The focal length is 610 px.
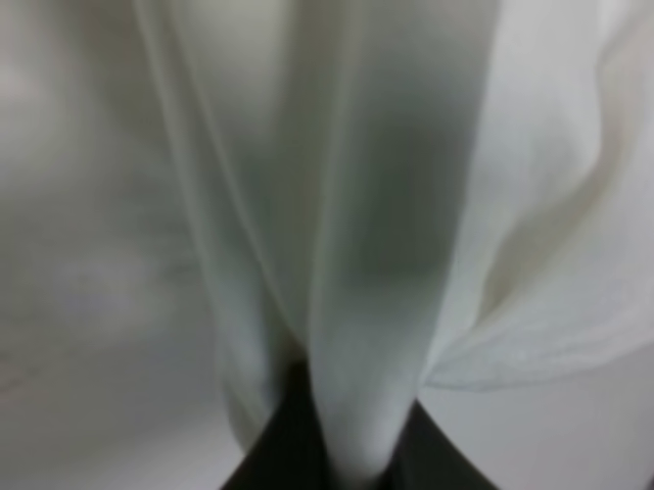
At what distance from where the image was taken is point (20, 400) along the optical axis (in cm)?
17.9

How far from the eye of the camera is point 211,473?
0.717ft

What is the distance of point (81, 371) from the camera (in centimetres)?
17.7
